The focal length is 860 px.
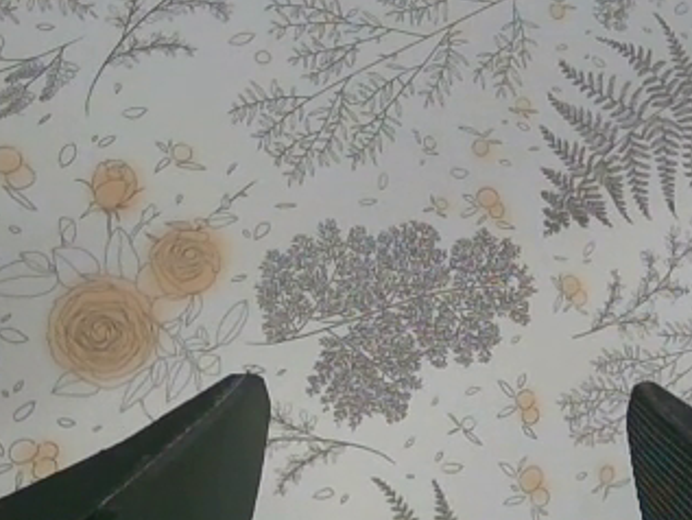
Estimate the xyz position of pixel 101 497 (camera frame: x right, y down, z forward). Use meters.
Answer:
(-0.026, 0.025, 0.094)

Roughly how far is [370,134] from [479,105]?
59mm

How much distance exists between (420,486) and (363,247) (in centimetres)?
10.6

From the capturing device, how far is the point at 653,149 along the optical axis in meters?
0.436

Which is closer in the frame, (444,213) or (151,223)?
(151,223)

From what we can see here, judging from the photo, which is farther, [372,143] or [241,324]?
[372,143]

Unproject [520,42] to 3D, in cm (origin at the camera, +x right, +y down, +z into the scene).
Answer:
(8.6, -10.7, 41.7)

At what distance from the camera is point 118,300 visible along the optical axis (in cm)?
33.9

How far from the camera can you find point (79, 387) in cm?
33.1

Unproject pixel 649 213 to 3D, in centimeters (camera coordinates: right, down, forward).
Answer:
(15.7, -2.5, 42.9)

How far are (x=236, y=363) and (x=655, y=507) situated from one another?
0.804 ft

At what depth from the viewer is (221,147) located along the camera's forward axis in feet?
1.184

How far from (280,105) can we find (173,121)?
45mm

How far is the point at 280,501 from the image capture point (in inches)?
13.71

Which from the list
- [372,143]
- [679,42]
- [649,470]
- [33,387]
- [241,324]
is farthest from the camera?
[679,42]

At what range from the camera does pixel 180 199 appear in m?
0.353

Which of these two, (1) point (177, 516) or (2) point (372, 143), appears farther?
(2) point (372, 143)

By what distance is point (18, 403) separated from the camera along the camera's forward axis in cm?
32.3

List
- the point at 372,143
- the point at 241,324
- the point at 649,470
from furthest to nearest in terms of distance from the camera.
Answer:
the point at 372,143 > the point at 241,324 > the point at 649,470

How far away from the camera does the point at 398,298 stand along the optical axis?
1.237 ft

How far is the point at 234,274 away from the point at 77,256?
0.059 metres

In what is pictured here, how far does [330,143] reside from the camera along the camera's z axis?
37.7 cm
